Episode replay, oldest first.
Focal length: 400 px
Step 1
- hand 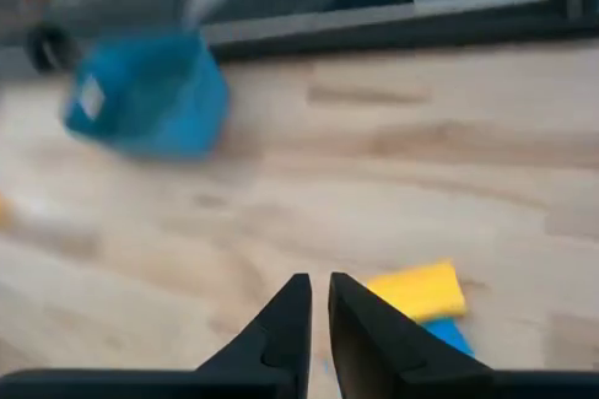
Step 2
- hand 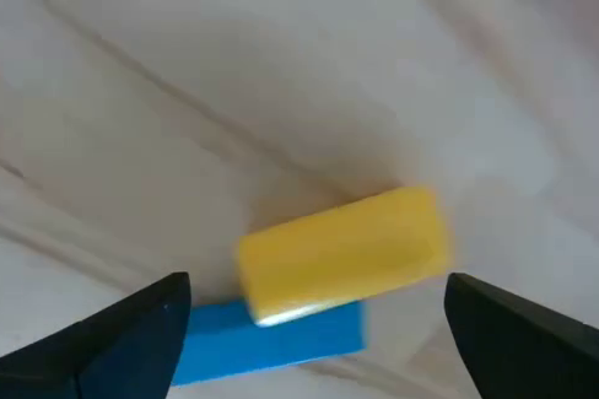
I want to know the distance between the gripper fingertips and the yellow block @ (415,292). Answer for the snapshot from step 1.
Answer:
13.2 cm.
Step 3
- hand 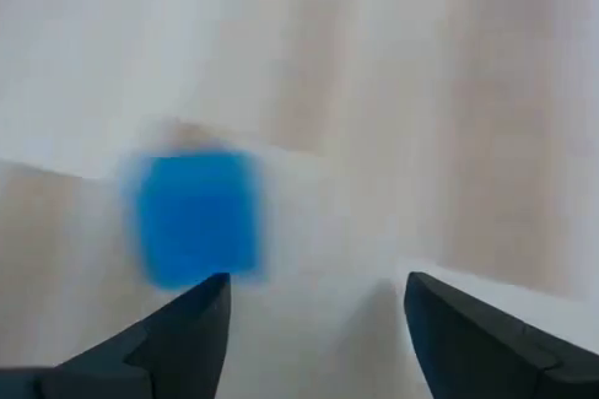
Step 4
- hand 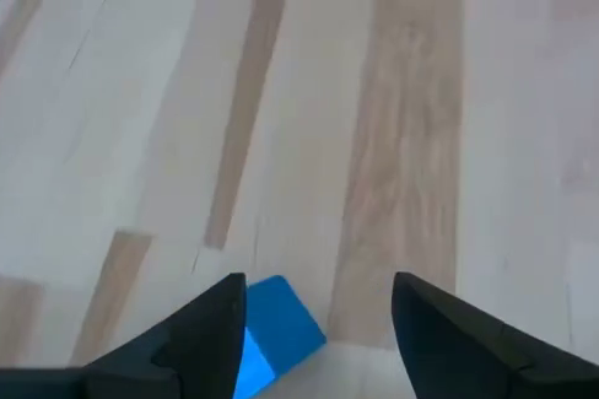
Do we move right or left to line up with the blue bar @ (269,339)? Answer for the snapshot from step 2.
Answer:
Left.
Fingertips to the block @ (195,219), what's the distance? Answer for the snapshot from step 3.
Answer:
4.1 cm.
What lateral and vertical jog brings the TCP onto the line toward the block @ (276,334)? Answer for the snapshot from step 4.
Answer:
1.3 cm to the left, 2.4 cm down.
